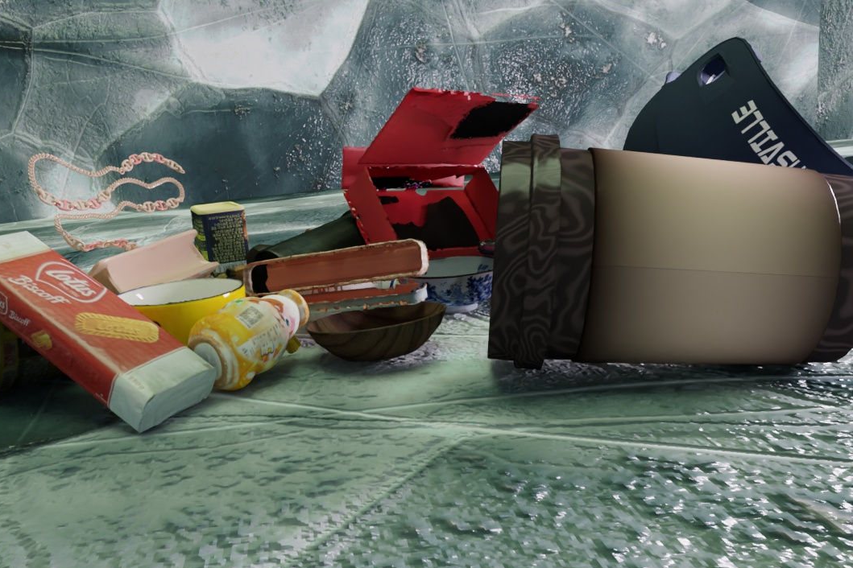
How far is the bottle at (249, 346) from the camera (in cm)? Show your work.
Edges: (207, 361), (304, 298)
Physical size ~ 9.4 cm
Size in the image = sqrt((304 - 207)**2 + (361 - 298)**2) = 116 px
Focal length ~ 740 px
Depth = focal length * physical size / size in the image = 740 * 9.4 / 116 = 60.0 cm
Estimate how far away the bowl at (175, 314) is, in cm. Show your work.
Edges: (125, 302), (242, 282)
Physical size ~ 10.6 cm
Size in the image = sqrt((242 - 125)**2 + (302 - 282)**2) = 119 px
Depth = focal length * physical size / size in the image = 740 * 10.6 / 119 = 65.9 cm
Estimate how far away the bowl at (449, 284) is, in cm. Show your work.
Edges: (416, 279), (492, 279)
Physical size ~ 7.9 cm
Size in the image = 492 - 416 = 76 px
Depth = focal length * physical size / size in the image = 740 * 7.9 / 76 = 76.9 cm
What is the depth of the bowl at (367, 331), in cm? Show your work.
Edges: (306, 329), (445, 311)
Physical size ~ 11.9 cm
Size in the image = sqrt((445 - 306)**2 + (329 - 311)**2) = 140 px
Depth = focal length * physical size / size in the image = 740 * 11.9 / 140 = 62.9 cm
